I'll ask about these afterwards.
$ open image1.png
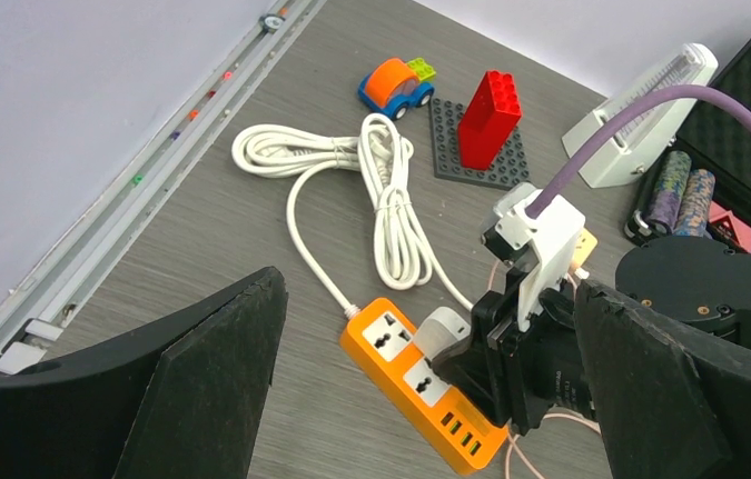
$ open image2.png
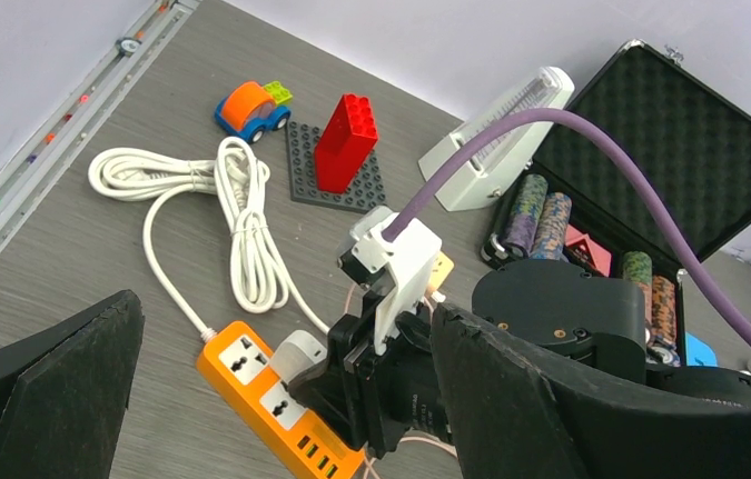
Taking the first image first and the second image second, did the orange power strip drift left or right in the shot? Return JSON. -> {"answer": "left"}
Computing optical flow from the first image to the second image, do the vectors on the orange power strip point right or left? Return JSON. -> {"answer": "left"}
